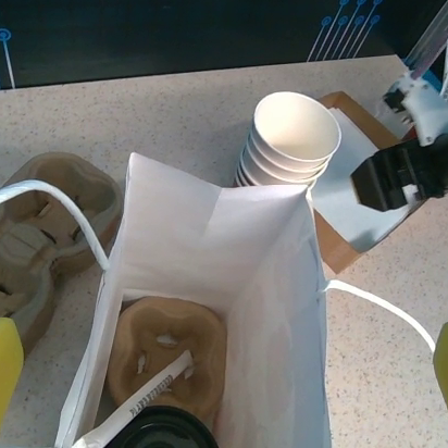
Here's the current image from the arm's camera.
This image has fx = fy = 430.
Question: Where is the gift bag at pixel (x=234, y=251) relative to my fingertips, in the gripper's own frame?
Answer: 0.005 m right, 0.108 m down and 0.184 m forward

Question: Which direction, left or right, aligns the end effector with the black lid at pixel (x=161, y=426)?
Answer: left

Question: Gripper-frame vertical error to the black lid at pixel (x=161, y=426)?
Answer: 0.204 m down

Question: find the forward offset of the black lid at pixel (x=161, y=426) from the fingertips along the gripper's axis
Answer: approximately 0.113 m

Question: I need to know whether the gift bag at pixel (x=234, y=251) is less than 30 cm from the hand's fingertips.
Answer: yep

